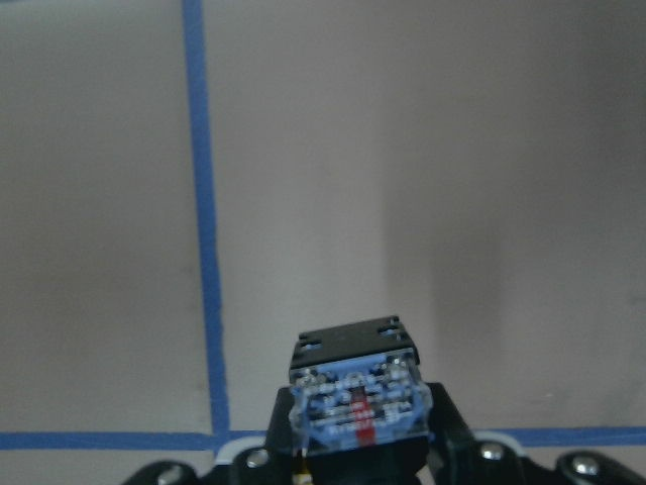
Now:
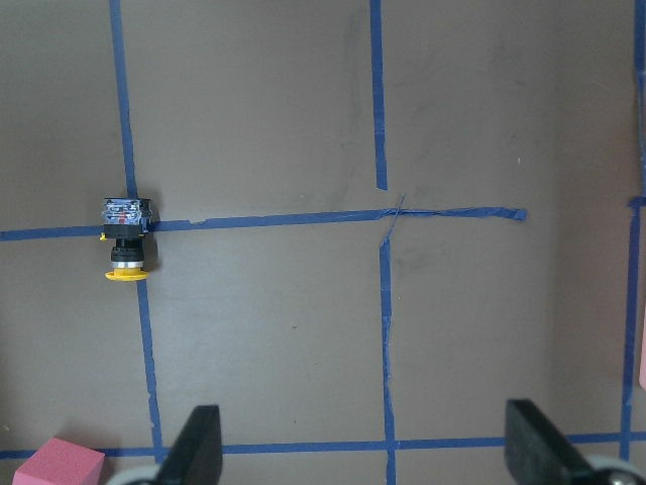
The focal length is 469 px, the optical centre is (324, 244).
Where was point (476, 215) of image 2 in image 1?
out of view
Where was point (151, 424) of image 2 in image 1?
out of view
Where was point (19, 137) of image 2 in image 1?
[29, 246]
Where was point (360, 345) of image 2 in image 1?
out of view
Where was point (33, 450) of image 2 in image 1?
out of view
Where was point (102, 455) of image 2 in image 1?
out of view
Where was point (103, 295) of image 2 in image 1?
out of view
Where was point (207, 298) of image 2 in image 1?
out of view
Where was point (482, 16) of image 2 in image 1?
out of view
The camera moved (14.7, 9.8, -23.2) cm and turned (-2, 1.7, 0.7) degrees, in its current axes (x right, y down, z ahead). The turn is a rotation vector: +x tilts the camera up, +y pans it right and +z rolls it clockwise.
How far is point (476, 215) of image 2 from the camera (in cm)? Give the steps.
Match in image 1: out of view, so can't triangulate
Estimated depth ≈ 44.4 cm
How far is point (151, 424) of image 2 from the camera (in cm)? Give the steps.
Match in image 1: out of view, so can't triangulate
Estimated depth ≈ 48.7 cm
